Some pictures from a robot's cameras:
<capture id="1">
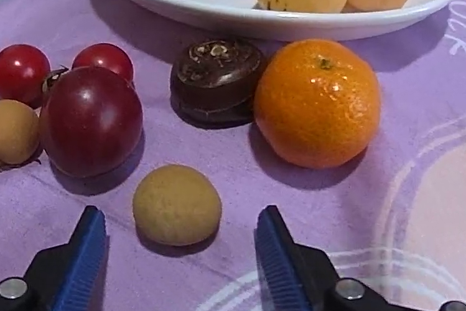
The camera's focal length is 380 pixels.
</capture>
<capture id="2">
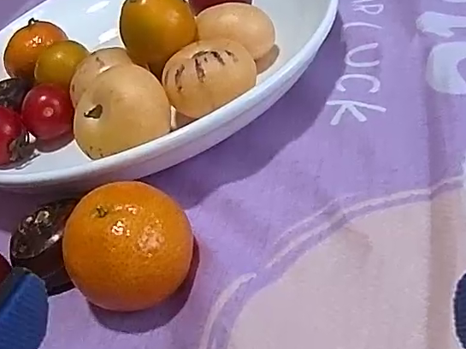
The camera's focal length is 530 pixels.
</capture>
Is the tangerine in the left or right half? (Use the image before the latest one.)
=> right
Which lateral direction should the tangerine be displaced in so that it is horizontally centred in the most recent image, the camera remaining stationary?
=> right
